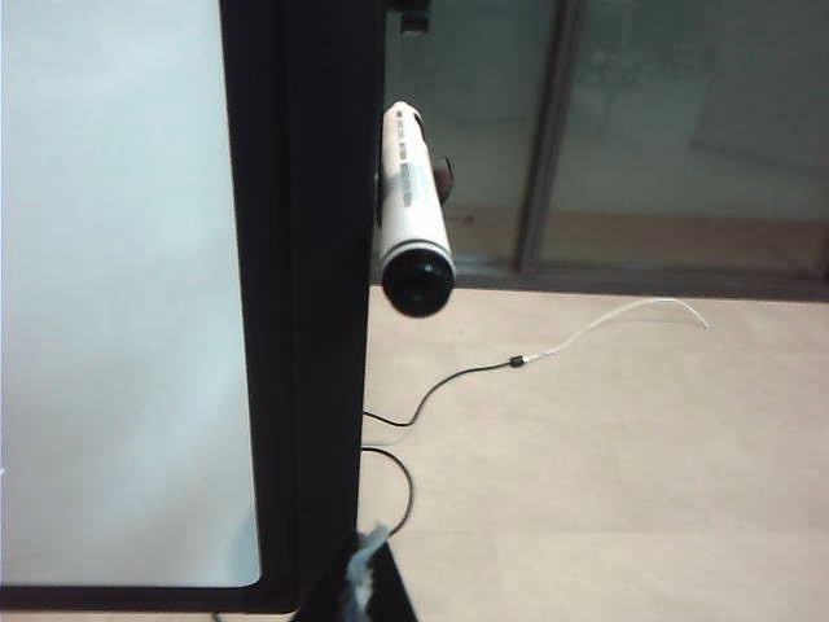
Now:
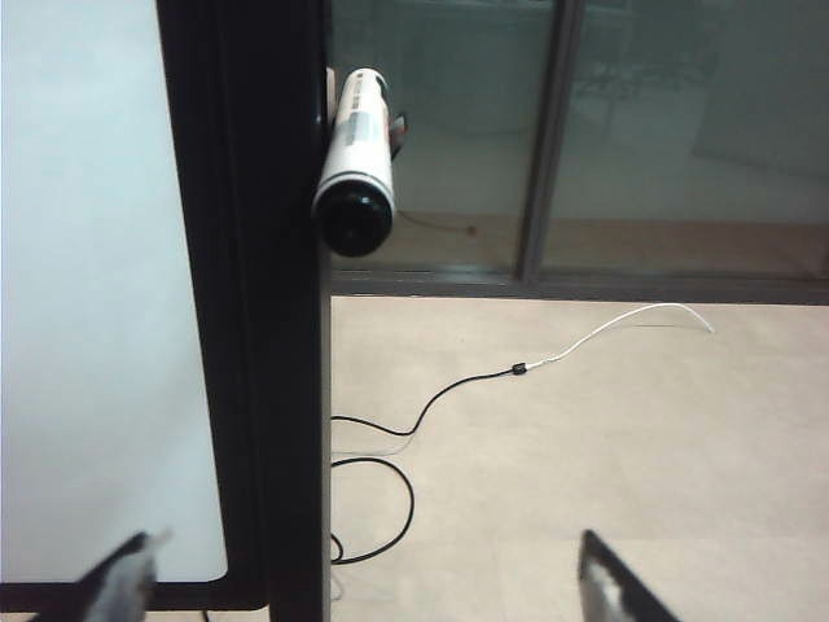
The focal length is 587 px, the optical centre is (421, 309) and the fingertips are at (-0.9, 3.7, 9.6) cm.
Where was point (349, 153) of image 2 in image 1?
[409, 216]
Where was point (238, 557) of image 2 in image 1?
[273, 564]
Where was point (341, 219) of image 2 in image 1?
[408, 285]
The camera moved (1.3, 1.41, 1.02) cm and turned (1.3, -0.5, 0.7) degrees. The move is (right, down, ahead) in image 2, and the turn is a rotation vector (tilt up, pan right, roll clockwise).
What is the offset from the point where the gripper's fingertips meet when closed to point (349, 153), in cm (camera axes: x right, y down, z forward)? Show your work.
Same point in image 1: (409, 216)
Lens distortion: small
With the camera's turn undone = (409, 216) rotated by (-1.3, 0.5, -0.7) degrees = (413, 230)
Parallax in y = 230 - 153 = 77 px
Pixels from centre = 230 - 309 = -79 px
Depth = (focal length · move down - pixels from centre · move ahead) / parallax = (587 · 1.41 - (-79) · 1.02) / 77 = (827.67 - (-80.58)) / 77 = 908.25 / 77 = 11.8 cm
Right of the camera = (x - centre x) · depth / focal length = (349 - 421) · 11.8 / 587 = -1.4 cm
Down from the camera = (y - centre y) · depth / focal length = (153 - 309) · 11.8 / 587 = -3.1 cm
From the fingertips = (right, down, depth) - fingertips = (-1.4, -3.1, 11.8) - (-0.9, 3.7, 9.6) = (-0.5, -6.8, 2.2) cm
Between the fingers? no
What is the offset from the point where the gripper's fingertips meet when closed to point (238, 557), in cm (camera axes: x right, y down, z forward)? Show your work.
Same point in image 1: (273, 564)
Lens distortion: small
With the camera's turn undone = (273, 564) rotated by (-1.3, 0.5, -0.7) degrees = (280, 581)
Parallax in x = 280 - 238 = 42 px
Pixels from centre = 280 - 421 = -141 px
Depth = (focal length · move right - pixels from centre · move ahead) / parallax = (587 · 1.3 - (-141) · 1.02) / 42 = (763.1 - (-143.82)) / 42 = 906.92 / 42 = 21.6 cm
Right of the camera = (x - centre x) · depth / focal length = (238 - 421) · 21.6 / 587 = -6.7 cm
Down from the camera = (y - centre y) · depth / focal length = (557 - 309) · 21.6 / 587 = 9.1 cm
From the fingertips = (right, down, depth) - fingertips = (-6.7, 9.1, 21.6) - (-0.9, 3.7, 9.6) = (-5.8, 5.4, 12.0) cm
Between the fingers? no
